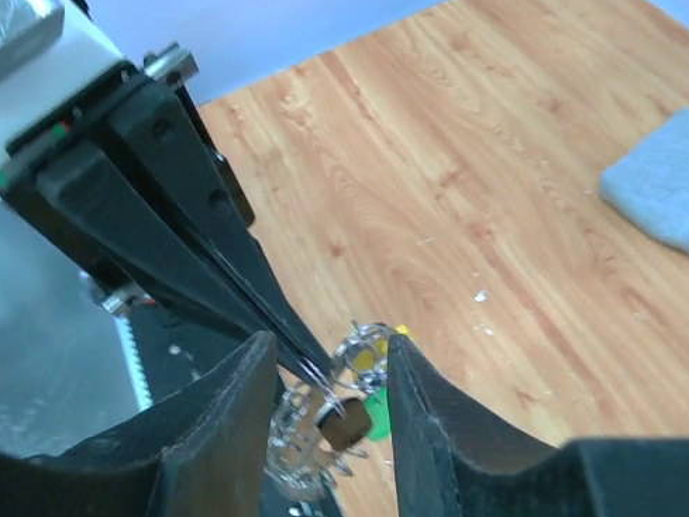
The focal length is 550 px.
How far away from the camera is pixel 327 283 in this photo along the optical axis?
625mm

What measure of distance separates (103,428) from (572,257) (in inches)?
21.02

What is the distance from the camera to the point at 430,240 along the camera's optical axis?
63.6cm

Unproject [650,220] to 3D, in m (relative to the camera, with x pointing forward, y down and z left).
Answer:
(0.581, -0.041, -0.329)

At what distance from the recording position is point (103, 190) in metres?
0.173

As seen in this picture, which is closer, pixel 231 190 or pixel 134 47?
pixel 231 190

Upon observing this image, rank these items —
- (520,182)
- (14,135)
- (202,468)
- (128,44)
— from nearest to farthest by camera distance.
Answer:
1. (202,468)
2. (14,135)
3. (520,182)
4. (128,44)

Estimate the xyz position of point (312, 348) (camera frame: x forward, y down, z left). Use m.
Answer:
(0.216, 0.036, 0.013)

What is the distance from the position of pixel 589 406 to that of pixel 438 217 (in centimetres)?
26.5

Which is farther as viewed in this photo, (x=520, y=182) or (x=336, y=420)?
(x=520, y=182)

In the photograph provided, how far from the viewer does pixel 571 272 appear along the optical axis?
0.585 m

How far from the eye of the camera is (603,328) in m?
0.546

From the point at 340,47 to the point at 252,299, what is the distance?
28.75 inches

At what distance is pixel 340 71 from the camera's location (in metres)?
0.822

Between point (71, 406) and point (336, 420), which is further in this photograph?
point (71, 406)

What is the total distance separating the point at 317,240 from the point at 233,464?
0.570m

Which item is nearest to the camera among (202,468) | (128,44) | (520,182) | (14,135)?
(202,468)

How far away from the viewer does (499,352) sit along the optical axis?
1.801ft

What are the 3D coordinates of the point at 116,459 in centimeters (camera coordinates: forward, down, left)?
(6.5, 2.4, 2.7)

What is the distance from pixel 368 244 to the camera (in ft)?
2.117

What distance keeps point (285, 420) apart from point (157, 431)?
160mm

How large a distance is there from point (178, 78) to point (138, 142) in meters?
0.034

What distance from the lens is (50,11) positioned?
0.135m
